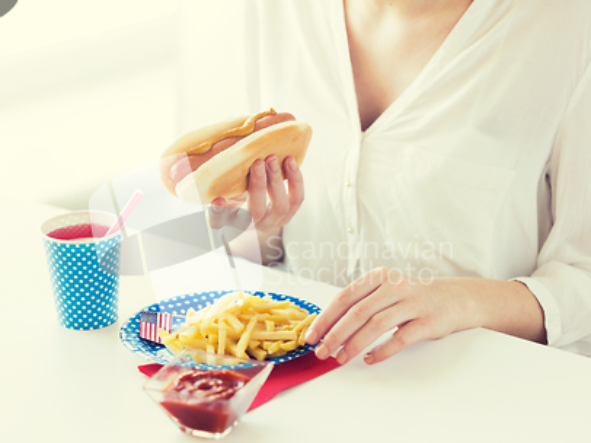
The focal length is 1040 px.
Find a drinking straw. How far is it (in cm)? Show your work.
Location: (125, 213)
Edges: (106, 236), (140, 191)
Span in pixels = sqrt((140 - 106)^2 + (236 - 191)^2) = 56 px
Physical span ≈ 4.8 cm
Depth = focal length * physical span / span in pixels = 1040 * 4.8 / 56 = 89.1 cm
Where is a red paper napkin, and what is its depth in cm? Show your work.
Location: (280, 375)
Edges: (143, 373), (338, 366)
Span in pixels = sqrt((338 - 143)^2 + (373 - 366)^2) = 195 px
Physical span ≈ 15.5 cm
Depth = focal length * physical span / span in pixels = 1040 * 15.5 / 195 = 82.7 cm
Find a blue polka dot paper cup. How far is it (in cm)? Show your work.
Location: (83, 268)
Edges: (77, 213), (90, 330)
Span in pixels = sqrt((90 - 77)^2 + (330 - 213)^2) = 118 px
Physical span ≈ 10.1 cm
Depth = focal length * physical span / span in pixels = 1040 * 10.1 / 118 = 89.0 cm
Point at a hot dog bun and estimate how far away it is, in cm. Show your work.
Location: (232, 158)
Edges: (163, 182), (310, 130)
Span in pixels = sqrt((310 - 163)^2 + (182 - 130)^2) = 156 px
Physical span ≈ 13.3 cm
Depth = focal length * physical span / span in pixels = 1040 * 13.3 / 156 = 88.7 cm
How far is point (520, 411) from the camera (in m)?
0.782
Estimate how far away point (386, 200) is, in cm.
113.3
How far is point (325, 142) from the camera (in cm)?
117.6
